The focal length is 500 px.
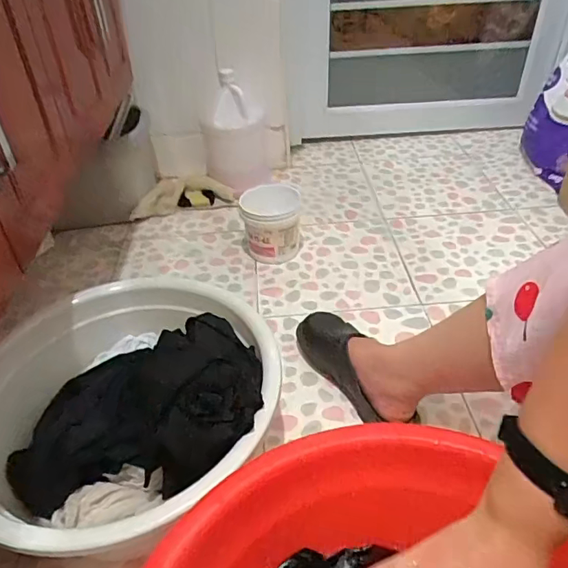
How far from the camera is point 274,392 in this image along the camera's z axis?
57.1cm

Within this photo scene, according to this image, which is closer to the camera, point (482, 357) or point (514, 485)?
point (514, 485)

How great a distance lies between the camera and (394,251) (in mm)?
1027

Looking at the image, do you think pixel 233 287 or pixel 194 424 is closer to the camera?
pixel 194 424

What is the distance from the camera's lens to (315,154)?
1.39 m

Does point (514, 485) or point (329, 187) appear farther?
point (329, 187)

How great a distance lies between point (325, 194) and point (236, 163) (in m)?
0.28

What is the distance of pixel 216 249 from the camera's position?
1.08 m

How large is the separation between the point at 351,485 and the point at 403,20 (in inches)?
51.10

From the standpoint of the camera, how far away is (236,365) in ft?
1.95

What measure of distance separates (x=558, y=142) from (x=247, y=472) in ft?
3.58

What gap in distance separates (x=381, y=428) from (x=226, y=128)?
920 mm

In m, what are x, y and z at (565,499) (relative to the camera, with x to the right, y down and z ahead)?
(0.195, 0.149, 0.342)

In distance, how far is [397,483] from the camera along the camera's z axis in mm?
508

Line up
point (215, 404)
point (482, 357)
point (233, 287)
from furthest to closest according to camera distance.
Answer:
point (233, 287)
point (482, 357)
point (215, 404)

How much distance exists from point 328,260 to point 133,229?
47.1 centimetres

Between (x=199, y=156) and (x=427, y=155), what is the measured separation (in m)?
0.61

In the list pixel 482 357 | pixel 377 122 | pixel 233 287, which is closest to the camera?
pixel 482 357

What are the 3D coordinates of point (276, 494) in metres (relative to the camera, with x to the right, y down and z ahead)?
(-0.008, 0.205, 0.485)

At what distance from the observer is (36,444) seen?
1.969 ft

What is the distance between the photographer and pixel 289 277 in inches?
39.12

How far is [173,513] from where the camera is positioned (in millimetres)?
479

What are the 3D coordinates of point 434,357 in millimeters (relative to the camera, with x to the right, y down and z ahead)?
(195, 96, 645)
